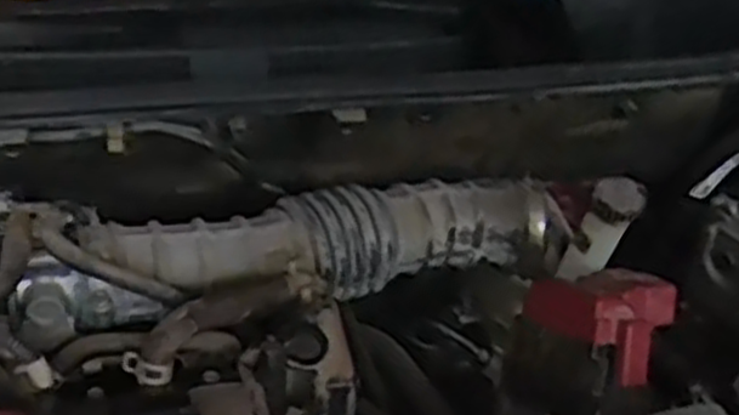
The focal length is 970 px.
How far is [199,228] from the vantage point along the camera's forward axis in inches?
24.99

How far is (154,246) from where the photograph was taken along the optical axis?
61.1 centimetres

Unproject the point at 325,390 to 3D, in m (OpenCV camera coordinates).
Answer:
(-0.024, 0.098, 0.518)

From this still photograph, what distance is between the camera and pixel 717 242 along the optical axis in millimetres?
886

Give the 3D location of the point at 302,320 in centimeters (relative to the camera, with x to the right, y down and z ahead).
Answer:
(-3.8, 6.4, 54.4)

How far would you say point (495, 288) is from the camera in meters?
0.76

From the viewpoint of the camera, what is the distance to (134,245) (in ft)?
2.00

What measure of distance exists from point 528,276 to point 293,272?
0.782 feet

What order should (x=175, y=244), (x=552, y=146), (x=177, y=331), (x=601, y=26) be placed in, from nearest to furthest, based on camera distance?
(x=177, y=331), (x=175, y=244), (x=601, y=26), (x=552, y=146)

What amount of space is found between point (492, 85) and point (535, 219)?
0.13m

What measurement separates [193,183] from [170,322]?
209 millimetres

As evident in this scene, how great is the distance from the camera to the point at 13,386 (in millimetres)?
482

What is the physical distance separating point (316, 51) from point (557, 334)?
24.2 centimetres

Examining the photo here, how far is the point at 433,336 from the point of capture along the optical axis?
808mm

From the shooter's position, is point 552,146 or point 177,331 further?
point 552,146

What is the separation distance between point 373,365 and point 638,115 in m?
0.30

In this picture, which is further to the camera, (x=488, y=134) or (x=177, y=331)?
(x=488, y=134)

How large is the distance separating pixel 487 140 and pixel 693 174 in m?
0.24

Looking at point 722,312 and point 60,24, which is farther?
point 722,312

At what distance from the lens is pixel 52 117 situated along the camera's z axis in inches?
21.42

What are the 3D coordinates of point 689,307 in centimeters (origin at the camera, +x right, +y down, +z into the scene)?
(30.2, 9.5, 92.6)

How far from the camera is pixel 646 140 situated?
2.735 ft

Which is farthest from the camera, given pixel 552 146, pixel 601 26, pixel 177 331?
pixel 552 146
